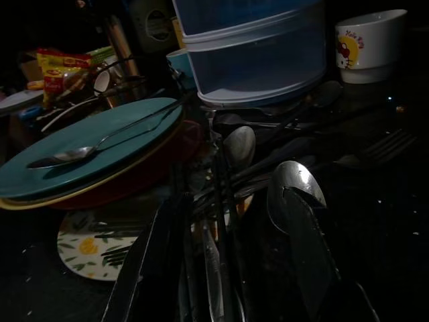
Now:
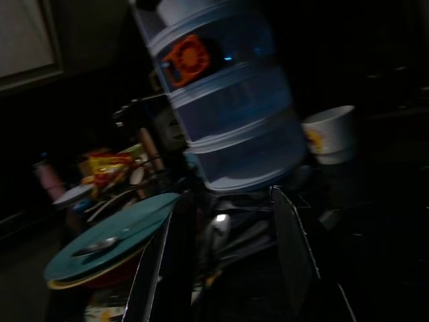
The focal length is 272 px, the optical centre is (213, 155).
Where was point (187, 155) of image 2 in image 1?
[171, 60]
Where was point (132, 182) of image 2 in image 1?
[97, 87]
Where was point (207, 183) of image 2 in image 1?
[200, 94]
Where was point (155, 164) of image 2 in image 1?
[128, 68]
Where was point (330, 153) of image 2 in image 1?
[364, 69]
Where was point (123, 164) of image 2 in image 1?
[82, 68]
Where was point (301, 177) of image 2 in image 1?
[328, 93]
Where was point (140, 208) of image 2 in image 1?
[120, 112]
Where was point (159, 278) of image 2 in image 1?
on the gripper
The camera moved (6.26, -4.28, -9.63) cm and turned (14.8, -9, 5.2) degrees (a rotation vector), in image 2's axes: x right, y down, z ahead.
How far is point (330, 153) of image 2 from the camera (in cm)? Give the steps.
Match in image 1: (364, 69)
Lens distortion: small
Without the rotation = (364, 69) rotated by (-14.8, 9, -5.2) degrees = (409, 121)
Shift in x = 409 - 330 = 79 px
Pixels from centre = 409 - 213 = 196 px
Depth = (focal length · move right - pixels from centre · move ahead) / shift = (272 · 6.26 - 196 · (-9.63)) / 79 = (1702.72 - (-1887.48)) / 79 = 3590.2 / 79 = 45.4 cm
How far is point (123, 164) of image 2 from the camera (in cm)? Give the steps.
Match in image 1: (82, 68)
Lens distortion: small
Without the rotation = (82, 68) rotated by (-14.8, 9, -5.2) degrees = (132, 153)
Shift in y = 153 - 164 = -11 px
Pixels from centre = 153 - 155 = -2 px
Depth = (focal length · move down - pixels from centre · move ahead) / shift = (272 · (-4.28) - (-2) · (-9.63)) / (-11) = (-1164.16 - 19.26) / (-11) = -1183.42 / (-11) = 107.6 cm
